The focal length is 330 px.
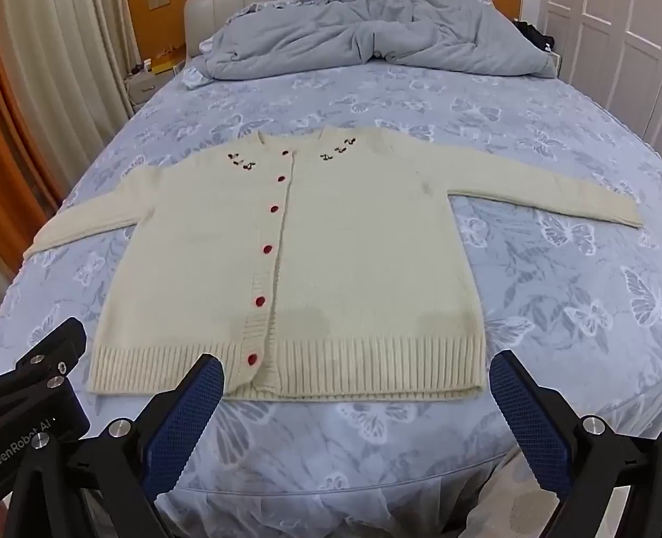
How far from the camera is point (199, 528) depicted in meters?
0.286

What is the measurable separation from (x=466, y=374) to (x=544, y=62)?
53.61 inches

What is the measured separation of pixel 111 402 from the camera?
325mm

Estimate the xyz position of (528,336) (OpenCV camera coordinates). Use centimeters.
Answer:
(23.0, 8.1, 33.6)

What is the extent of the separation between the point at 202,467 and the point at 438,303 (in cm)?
32.3

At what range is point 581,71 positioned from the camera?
1457 millimetres

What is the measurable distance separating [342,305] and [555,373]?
263 millimetres

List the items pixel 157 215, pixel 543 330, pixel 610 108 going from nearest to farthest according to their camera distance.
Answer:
pixel 543 330, pixel 157 215, pixel 610 108

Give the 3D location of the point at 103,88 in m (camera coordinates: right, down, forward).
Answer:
(-1.392, -1.064, 1.423)

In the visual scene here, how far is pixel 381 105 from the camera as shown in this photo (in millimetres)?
777

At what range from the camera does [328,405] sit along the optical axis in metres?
0.317

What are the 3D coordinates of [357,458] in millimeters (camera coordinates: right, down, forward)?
(22, 183, 283)

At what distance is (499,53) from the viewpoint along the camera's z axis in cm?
101.1

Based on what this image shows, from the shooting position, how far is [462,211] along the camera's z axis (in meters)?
0.485

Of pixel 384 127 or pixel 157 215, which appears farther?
pixel 384 127

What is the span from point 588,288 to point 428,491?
34.6cm

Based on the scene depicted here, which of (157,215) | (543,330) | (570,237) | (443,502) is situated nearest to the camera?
(443,502)

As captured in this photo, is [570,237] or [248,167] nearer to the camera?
[570,237]

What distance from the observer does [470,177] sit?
539 millimetres

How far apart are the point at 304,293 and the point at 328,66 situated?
99.3cm

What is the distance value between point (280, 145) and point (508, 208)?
1.529 feet

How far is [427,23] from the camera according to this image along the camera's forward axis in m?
1.088

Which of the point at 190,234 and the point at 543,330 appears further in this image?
the point at 190,234
